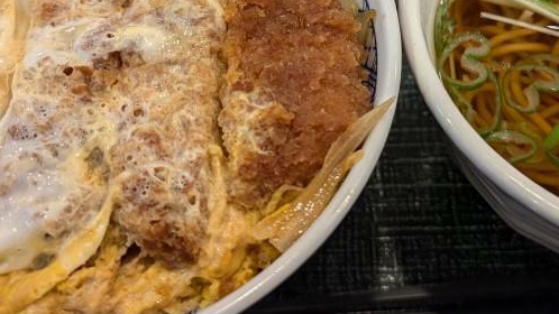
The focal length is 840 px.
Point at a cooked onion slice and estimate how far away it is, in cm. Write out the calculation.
Position in the image: (319, 185)
Opposite edges: (271, 243), (390, 99)
Size in the image = sqrt((390 - 271)^2 + (243 - 99)^2) = 187 px
Real size ≈ 5.0 cm
Depth = focal length * real size / size in the image = 840 * 5.0 / 187 = 22.5 cm
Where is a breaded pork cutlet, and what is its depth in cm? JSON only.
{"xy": [285, 76], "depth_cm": 23.6}
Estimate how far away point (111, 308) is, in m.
0.217
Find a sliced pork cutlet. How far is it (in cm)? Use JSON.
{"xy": [170, 102], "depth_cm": 22.9}
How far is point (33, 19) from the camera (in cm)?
24.5
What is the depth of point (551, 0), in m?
0.286
